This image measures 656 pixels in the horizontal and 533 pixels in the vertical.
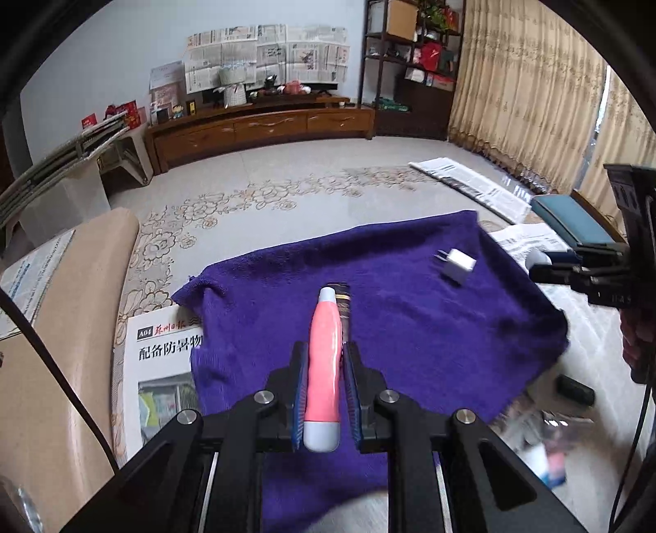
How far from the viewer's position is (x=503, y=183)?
1.667m

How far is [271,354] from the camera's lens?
0.194m

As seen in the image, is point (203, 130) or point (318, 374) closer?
point (318, 374)

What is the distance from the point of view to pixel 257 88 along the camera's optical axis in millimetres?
1436

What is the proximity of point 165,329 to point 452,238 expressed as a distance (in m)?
0.344

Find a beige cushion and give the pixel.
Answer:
[62,328]

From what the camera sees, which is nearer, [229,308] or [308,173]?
[229,308]

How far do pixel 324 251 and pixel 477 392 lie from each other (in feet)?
0.638

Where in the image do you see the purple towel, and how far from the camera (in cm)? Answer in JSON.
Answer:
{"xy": [410, 328], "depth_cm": 21.4}

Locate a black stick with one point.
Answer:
[574,390]

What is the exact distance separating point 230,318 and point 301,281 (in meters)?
0.080

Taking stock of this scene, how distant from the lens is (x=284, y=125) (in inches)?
63.95

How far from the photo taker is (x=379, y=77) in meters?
1.592

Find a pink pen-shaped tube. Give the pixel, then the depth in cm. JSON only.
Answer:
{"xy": [324, 320], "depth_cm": 12.8}

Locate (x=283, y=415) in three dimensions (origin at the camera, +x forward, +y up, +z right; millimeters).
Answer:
(70, -40, -13)

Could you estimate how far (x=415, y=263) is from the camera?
27.1 centimetres

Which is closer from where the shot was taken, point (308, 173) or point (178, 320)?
point (178, 320)

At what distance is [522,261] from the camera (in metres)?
0.298

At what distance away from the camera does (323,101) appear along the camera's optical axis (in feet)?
5.198

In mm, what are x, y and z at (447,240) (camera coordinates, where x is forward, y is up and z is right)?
(288, 56, 156)

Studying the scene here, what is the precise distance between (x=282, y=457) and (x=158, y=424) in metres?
0.108
